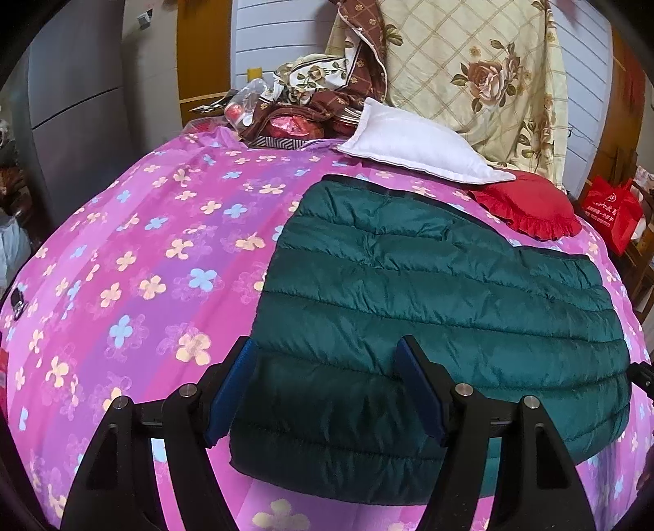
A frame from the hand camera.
Operator: Pixel (x=358, y=353) nearer to the lens than pixel (x=343, y=97)? True or false?
Robot: True.
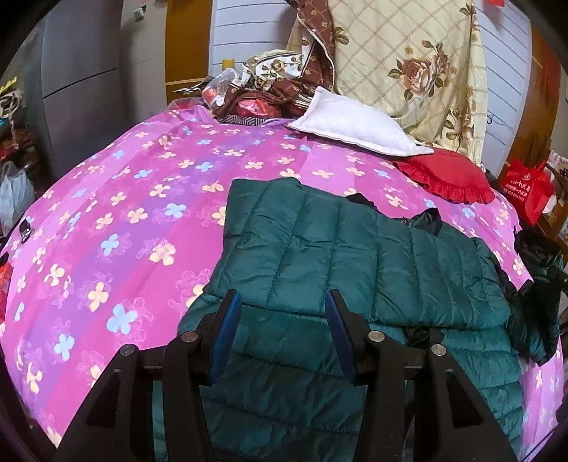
Operator: Pixel (x=299, y=129) nearer to the lens than pixel (x=201, y=200)? True or false?
Robot: False.
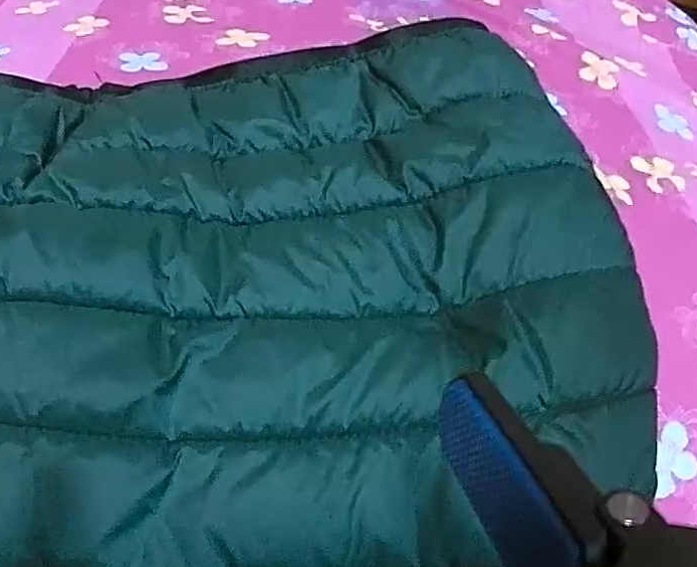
Operator: Pixel (x=95, y=428) nearer to the lens than pixel (x=681, y=170)? True or false?
Robot: True.
